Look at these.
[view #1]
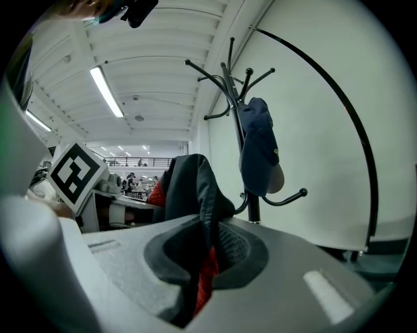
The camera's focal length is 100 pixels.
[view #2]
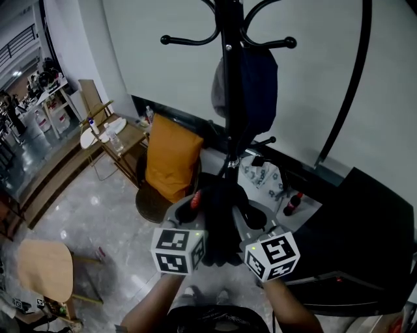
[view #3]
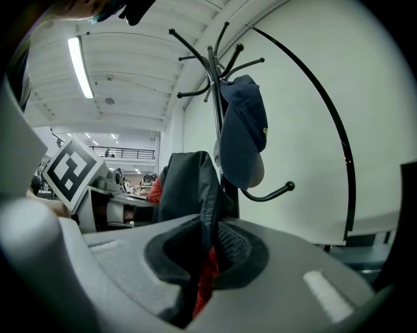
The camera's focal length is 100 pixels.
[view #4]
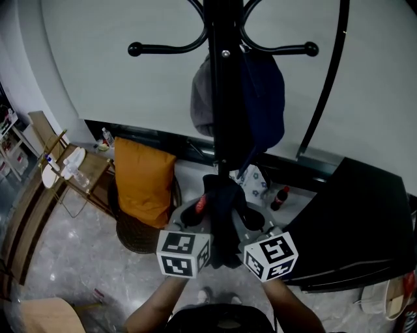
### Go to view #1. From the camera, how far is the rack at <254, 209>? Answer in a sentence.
The z-distance from the camera to the rack at <254, 209> is 0.22 metres.

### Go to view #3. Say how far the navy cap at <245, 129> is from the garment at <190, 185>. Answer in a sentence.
The actual distance between the navy cap at <245, 129> and the garment at <190, 185> is close to 0.11 metres.

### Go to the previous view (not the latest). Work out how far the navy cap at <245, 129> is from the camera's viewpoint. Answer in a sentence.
The z-distance from the camera to the navy cap at <245, 129> is 0.14 metres.

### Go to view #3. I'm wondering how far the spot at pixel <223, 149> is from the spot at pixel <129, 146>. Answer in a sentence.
The distance separating the spot at pixel <129, 146> and the spot at pixel <223, 149> is roughly 6.66 metres.

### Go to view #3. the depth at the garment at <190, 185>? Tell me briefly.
The garment at <190, 185> sits 0.11 metres from the camera.

